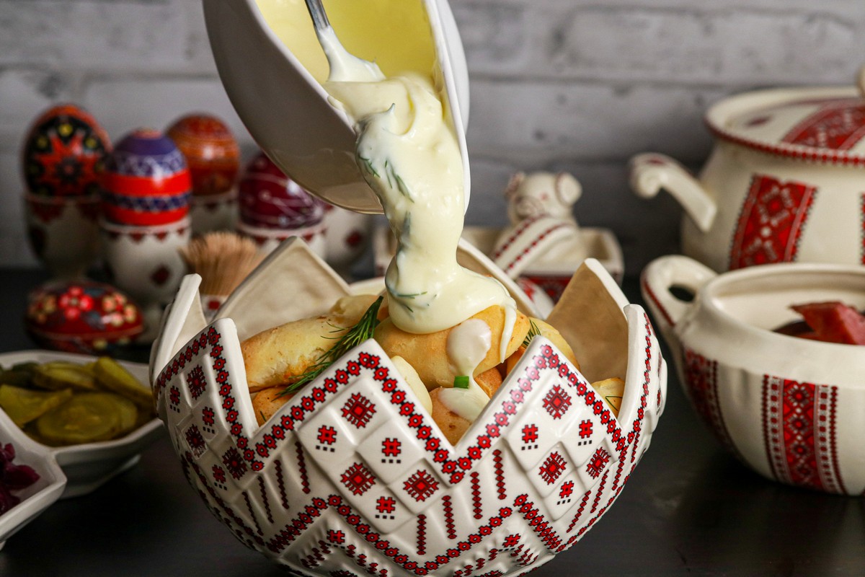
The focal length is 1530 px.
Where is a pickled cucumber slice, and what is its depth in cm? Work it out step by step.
Location: (87, 419)
Edge pixels: (35, 429), (137, 409)
Span in pixels = √((137 - 35)² + (429 - 409)²) = 104 px
Actual span ≈ 4.5 cm
Depth = focal length × actual span / span in pixels = 1530 × 4.5 / 104 = 66.2 cm
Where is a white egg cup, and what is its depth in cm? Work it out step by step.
Location: (146, 264)
Edge pixels: (140, 226), (155, 335)
Span in pixels = √((155 - 140)² + (335 - 226)²) = 110 px
Actual span ≈ 5.9 cm
Depth = focal length × actual span / span in pixels = 1530 × 5.9 / 110 = 82.1 cm
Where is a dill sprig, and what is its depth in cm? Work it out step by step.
Location: (341, 346)
Edge pixels: (282, 394), (382, 298)
Span in pixels = √((382 - 282)² + (394 - 298)²) = 139 px
Actual span ≈ 5.3 cm
Depth = focal length × actual span / span in pixels = 1530 × 5.3 / 139 = 58.3 cm
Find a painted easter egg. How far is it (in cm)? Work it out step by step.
Location: (82, 317)
Edge pixels: (26, 312), (143, 322)
Span in pixels = √((143 - 26)² + (322 - 312)²) = 117 px
Actual span ≈ 6.0 cm
Depth = focal length × actual span / span in pixels = 1530 × 6.0 / 117 = 78.5 cm
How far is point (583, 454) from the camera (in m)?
0.545
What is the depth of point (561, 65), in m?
0.963
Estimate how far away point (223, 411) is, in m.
0.540
